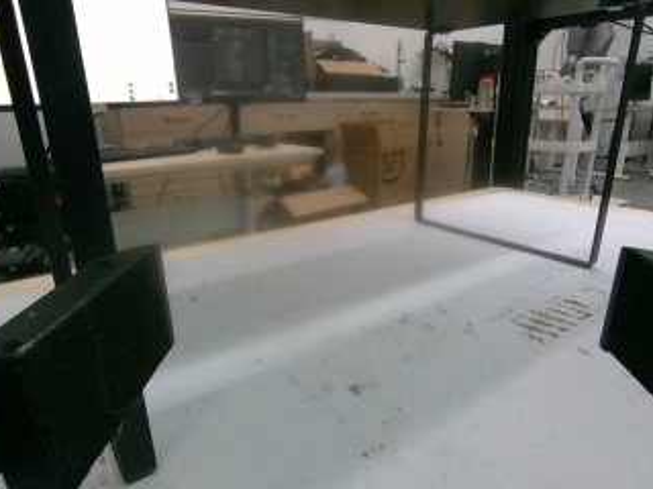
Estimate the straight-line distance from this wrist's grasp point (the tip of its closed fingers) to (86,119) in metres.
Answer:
0.12

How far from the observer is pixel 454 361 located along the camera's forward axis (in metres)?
0.27

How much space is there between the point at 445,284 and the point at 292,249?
0.18 m

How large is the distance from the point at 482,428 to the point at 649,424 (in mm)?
83

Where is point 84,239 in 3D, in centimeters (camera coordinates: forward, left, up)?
(16.5, 8.9, 0.2)

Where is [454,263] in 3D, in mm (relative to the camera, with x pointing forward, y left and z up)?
(437, -127, -19)

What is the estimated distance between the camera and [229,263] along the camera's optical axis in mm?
449

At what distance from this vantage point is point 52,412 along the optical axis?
0.07m

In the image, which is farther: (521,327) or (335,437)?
(521,327)

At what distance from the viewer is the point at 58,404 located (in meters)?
0.07

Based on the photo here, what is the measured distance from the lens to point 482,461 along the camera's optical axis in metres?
0.20

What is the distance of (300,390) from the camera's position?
0.25m

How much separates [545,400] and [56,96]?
0.26 metres

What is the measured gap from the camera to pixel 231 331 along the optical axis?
1.039ft

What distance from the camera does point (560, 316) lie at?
32.1cm

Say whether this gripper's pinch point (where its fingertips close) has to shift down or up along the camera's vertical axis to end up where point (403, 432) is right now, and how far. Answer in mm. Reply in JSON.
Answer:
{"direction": "down", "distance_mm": 86}

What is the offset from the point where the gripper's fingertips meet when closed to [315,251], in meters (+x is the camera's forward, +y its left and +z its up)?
(0.362, 0.025, -0.001)

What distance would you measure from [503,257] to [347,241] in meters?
0.17

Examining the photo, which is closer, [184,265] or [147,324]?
[147,324]

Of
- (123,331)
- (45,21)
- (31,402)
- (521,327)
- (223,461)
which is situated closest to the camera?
(31,402)

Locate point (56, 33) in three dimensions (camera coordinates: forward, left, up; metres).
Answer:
(0.142, 0.086, 0.068)

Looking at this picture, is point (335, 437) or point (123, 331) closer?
point (123, 331)

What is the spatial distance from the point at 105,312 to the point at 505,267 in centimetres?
40.3

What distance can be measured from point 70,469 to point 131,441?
133 millimetres

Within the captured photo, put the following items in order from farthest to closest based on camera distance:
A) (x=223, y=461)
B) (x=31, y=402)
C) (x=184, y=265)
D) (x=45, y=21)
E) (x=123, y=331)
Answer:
(x=184, y=265)
(x=223, y=461)
(x=45, y=21)
(x=123, y=331)
(x=31, y=402)

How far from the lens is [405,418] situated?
0.23m

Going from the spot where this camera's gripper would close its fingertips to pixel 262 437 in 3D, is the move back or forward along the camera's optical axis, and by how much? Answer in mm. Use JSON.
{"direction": "forward", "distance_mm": 104}
